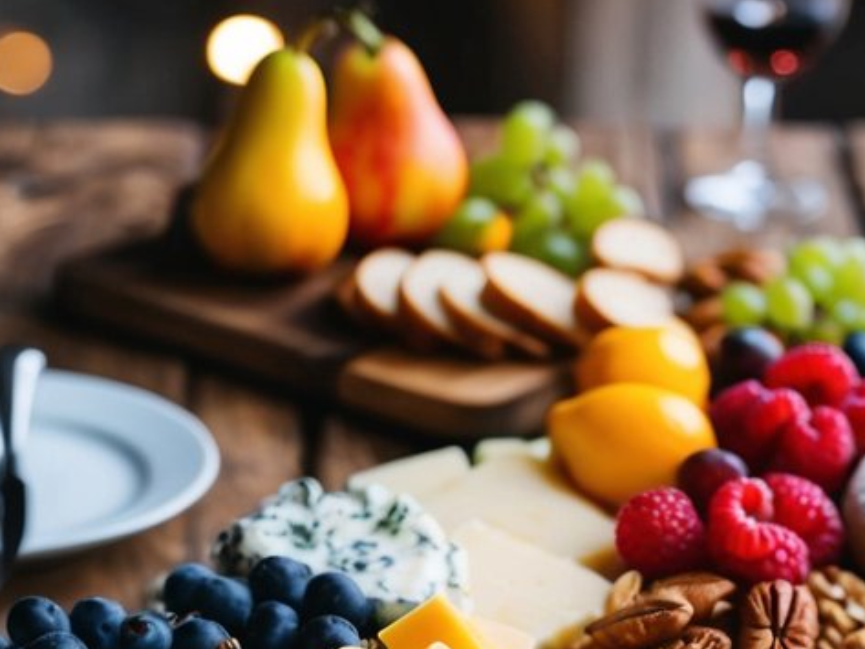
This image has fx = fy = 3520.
- camera-to-blue cheese wedge at pixel <350, 540> distance: 1.4 m
- pixel <739, 13> depth: 1.9 m
- the wine glass at pixel <768, 4> z distance from camera: 1.8 m
